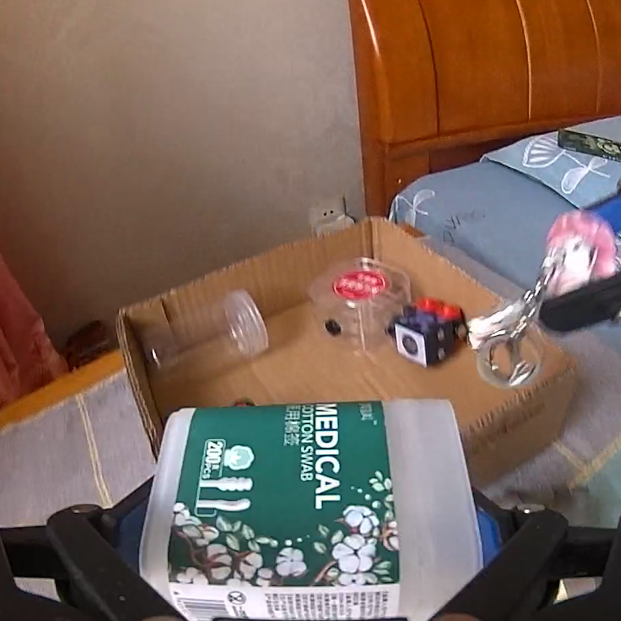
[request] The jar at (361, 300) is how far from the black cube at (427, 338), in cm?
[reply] 6.3 centimeters
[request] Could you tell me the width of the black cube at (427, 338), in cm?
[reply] 5.7 centimeters
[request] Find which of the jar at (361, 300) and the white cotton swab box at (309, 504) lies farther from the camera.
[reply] the jar
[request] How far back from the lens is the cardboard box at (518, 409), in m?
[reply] 0.266 meters
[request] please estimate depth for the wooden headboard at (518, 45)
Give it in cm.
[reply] 79.8 centimeters
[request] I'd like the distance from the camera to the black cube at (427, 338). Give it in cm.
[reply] 35.7 centimeters
